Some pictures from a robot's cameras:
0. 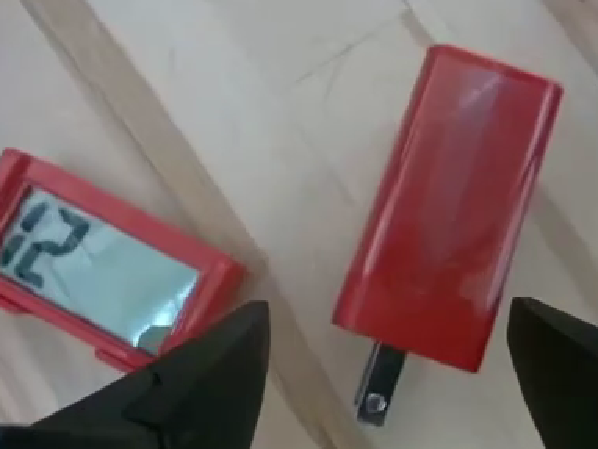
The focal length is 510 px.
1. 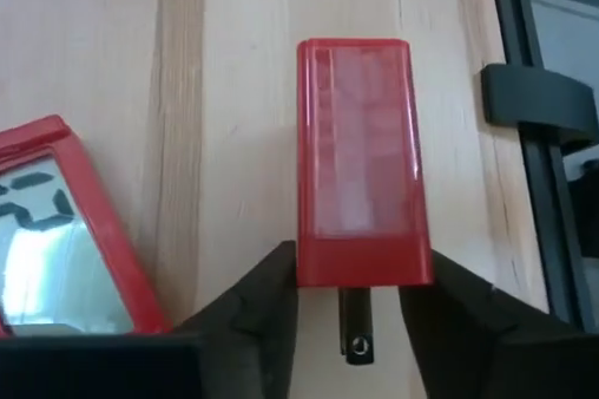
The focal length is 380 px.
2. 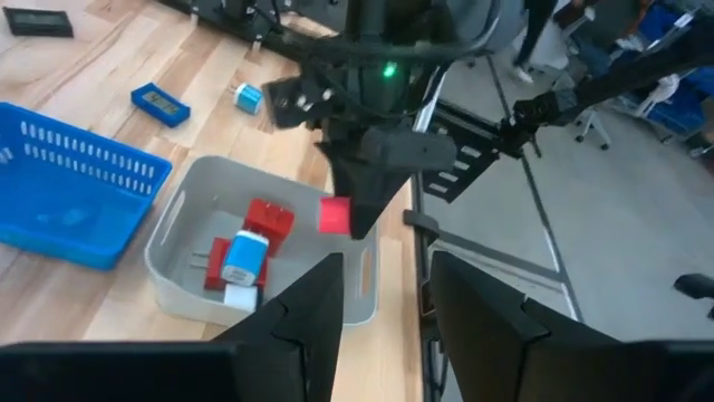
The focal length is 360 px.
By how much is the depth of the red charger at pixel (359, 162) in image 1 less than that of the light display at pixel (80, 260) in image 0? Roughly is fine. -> 4 cm
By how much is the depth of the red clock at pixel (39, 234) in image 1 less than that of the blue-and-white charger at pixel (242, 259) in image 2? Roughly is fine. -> 23 cm
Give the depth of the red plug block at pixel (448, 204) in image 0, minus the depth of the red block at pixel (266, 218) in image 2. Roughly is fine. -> -28 cm
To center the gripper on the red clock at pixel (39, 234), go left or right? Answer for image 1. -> left
